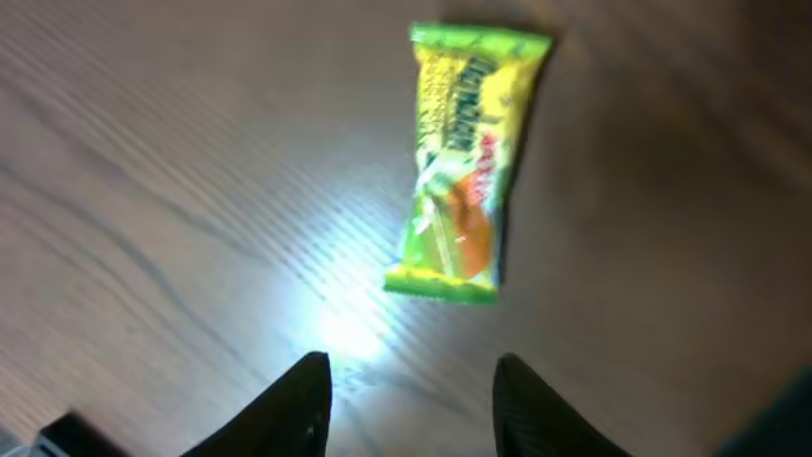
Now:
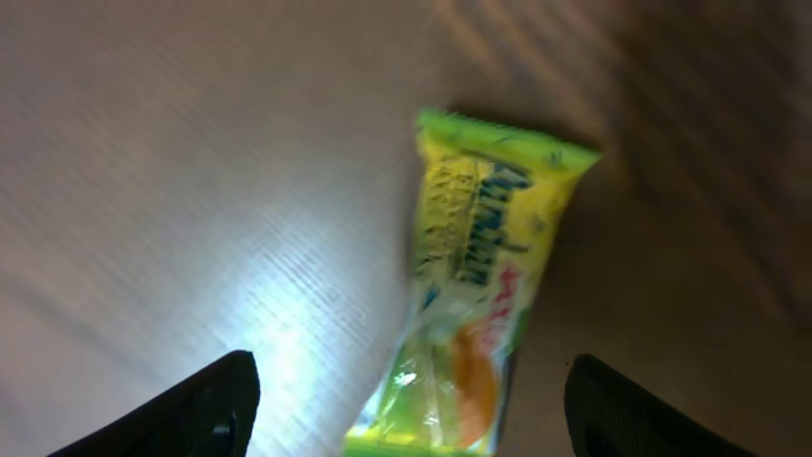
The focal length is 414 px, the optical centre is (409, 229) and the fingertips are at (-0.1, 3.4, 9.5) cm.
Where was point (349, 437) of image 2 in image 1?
[387, 274]
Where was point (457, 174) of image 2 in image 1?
[440, 70]
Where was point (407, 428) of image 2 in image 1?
[426, 264]
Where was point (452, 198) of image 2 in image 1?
[439, 88]
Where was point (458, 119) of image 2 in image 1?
[442, 28]
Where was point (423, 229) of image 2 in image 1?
[420, 112]
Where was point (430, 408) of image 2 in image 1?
[440, 246]
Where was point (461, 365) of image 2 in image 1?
[459, 212]
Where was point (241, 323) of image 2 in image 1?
[307, 211]
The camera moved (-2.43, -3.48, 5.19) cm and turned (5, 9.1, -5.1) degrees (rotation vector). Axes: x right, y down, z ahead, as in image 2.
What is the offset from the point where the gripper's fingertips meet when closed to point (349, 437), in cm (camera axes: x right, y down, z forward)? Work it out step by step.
Same point in image 1: (387, 274)
Lens distortion: small
Without the rotation = (387, 274) rotated by (-5, -9.1, 5.1) degrees = (313, 307)
Parallax in y = 307 - 437 = -130 px
Pixels from centre = 307 - 229 = 78 px
Depth = (focal length · move down - pixels from centre · move ahead) / parallax = (414 · (-3.48) - 78 · 5.19) / (-130) = (-1440.72 - 404.82) / (-130) = -1845.54 / (-130) = 14.2 cm
Right of the camera = (x - centre x) · depth / focal length = (349 - 409) · 14.2 / 414 = -2.1 cm
Down from the camera = (y - centre y) · depth / focal length = (437 - 229) · 14.2 / 414 = 7.1 cm
Offset = (right, down, depth) - fingertips = (-2.1, 7.1, 14.2) - (-0.1, 3.4, 9.5) = (-2.0, 3.7, 4.7) cm
Would closing now pinch that exact spot? no
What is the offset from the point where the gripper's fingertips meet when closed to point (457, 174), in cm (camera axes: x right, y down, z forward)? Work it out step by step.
Same point in image 1: (440, 70)
Lens distortion: small
Without the rotation = (440, 70) rotated by (-5, -9.1, 5.1) degrees = (386, 111)
Parallax in x = 386 - 457 = -71 px
Pixels from centre = 386 - 409 = -23 px
Depth = (focal length · move right - pixels from centre · move ahead) / parallax = (414 · (-2.43) - (-23) · 5.19) / (-71) = (-1006.02 - (-119.37)) / (-71) = -886.65 / (-71) = 12.5 cm
Right of the camera = (x - centre x) · depth / focal length = (457 - 409) · 12.5 / 414 = 1.4 cm
Down from the camera = (y - centre y) · depth / focal length = (174 - 229) · 12.5 / 414 = -1.7 cm
Offset = (right, down, depth) - fingertips = (1.4, -1.7, 12.5) - (-0.1, 3.4, 9.5) = (1.5, -5.1, 3.0) cm
Would closing now pinch that exact spot? no
